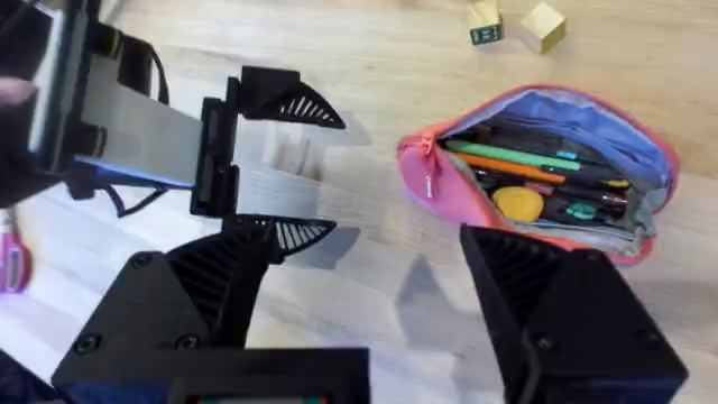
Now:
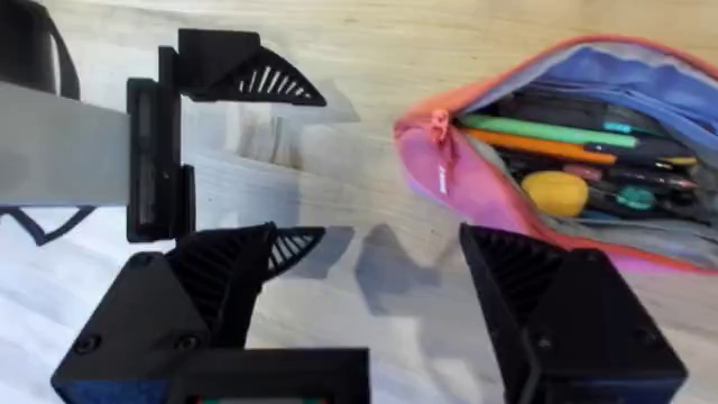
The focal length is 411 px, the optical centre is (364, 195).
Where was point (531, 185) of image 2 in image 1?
[499, 197]
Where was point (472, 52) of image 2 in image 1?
[464, 95]
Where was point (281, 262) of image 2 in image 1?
[299, 244]
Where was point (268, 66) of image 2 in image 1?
[304, 96]
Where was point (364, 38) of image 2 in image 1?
[380, 81]
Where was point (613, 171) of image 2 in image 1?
[561, 188]
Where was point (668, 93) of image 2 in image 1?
[599, 130]
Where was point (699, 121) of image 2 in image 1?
[626, 153]
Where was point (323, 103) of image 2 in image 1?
[343, 126]
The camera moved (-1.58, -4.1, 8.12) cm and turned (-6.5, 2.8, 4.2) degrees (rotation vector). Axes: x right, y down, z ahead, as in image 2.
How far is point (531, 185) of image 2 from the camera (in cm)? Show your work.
Match in image 1: (499, 197)
Lens distortion: small
With the camera's turn undone = (499, 197) rotated by (6.5, -2.8, -4.2) degrees = (476, 141)
Disparity in x = 476 - 531 = -55 px
Pixels from centre = 476 - 364 = 112 px
Depth = (focal length × move right - pixels from centre × move ahead) / disparity = (411 × (-1.58) - 112 × 8.12) / (-55) = (-649.38 - 909.44) / (-55) = -1558.82 / (-55) = 28.3 cm
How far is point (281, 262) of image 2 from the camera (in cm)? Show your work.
Match in image 1: (299, 244)
Lens distortion: small
With the camera's turn undone = (299, 244) rotated by (6.5, -2.8, -4.2) degrees = (281, 203)
Disparity in y = 203 - 262 = -59 px
Pixels from centre = 203 - 195 = 8 px
Depth = (focal length × move down - pixels from centre × move ahead) / disparity = (411 × (-4.1) - 8 × 8.12) / (-59) = (-1685.1 - 64.96) / (-59) = -1750.06 / (-59) = 29.7 cm
